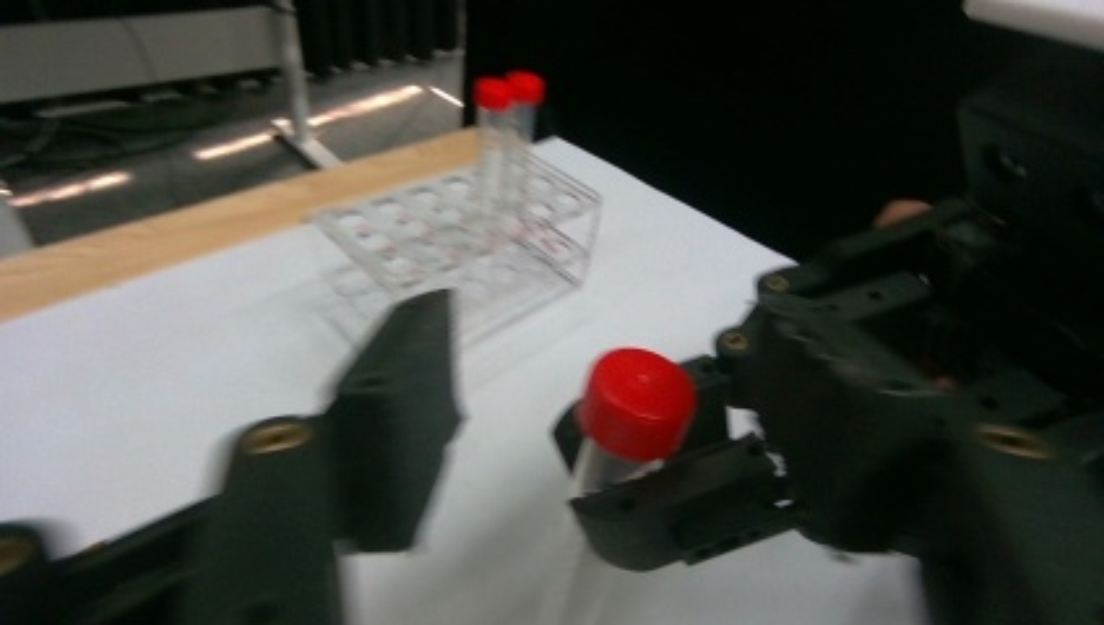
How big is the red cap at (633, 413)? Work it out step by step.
True size ~ 2.2 cm
Edges: (616, 455), (658, 354)
Size in the image = sqrt((658 - 616)**2 + (455 - 354)**2) = 109 px
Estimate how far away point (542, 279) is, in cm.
40.0
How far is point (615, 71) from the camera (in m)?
1.20
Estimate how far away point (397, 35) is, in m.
2.27
